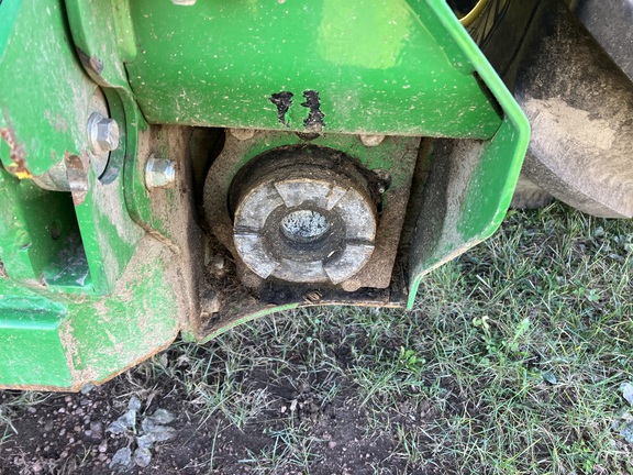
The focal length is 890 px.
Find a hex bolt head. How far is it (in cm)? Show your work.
Position in the image: (102, 133)
Opposite edges: (98, 112), (104, 152)
Size in the image = sqrt((104 - 98)**2 + (152 - 112)**2) = 40 px
True size ~ 2.8 cm
Distance = focal length * true size / size in the image = 890 * 2.8 / 40 = 62.3 cm
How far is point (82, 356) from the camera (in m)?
0.790
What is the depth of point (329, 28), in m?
0.638
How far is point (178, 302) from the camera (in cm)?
86.1
